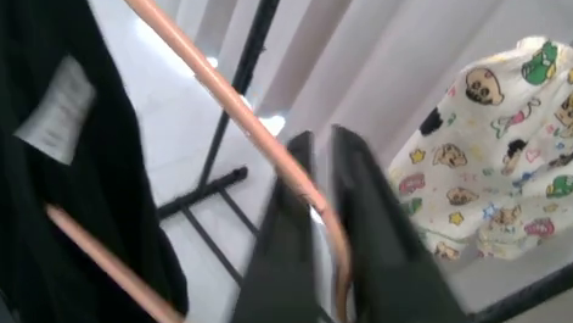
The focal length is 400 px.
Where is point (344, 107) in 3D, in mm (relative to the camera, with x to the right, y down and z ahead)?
(189, -173, 1258)

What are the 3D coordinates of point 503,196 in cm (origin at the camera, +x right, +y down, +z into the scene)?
(32.8, 5.3, 58.8)

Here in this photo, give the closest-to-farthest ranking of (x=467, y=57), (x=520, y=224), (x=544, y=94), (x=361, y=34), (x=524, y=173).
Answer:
1. (x=544, y=94)
2. (x=524, y=173)
3. (x=520, y=224)
4. (x=467, y=57)
5. (x=361, y=34)

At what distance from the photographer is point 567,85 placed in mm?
427

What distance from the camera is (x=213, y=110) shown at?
149.0cm

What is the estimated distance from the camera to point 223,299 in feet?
3.625

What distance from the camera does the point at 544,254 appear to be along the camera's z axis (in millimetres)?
923

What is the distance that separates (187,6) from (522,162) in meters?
1.442

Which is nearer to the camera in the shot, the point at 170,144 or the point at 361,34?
the point at 361,34

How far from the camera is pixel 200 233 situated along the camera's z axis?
3.922 feet

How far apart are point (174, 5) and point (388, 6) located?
1018 millimetres

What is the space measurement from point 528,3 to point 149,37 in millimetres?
1361

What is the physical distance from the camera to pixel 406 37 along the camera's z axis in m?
1.029

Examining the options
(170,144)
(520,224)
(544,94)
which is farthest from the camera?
(170,144)

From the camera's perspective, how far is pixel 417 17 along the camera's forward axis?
991 millimetres

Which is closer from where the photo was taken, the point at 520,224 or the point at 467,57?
the point at 520,224

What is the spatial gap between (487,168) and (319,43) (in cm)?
88.0

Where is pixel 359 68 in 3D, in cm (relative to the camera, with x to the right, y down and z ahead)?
(22.2, -28.0, 117.5)

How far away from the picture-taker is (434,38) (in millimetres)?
975

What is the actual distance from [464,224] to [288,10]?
90.0 centimetres

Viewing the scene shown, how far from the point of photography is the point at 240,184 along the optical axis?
53.06 inches

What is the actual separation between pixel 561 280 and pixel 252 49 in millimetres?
696
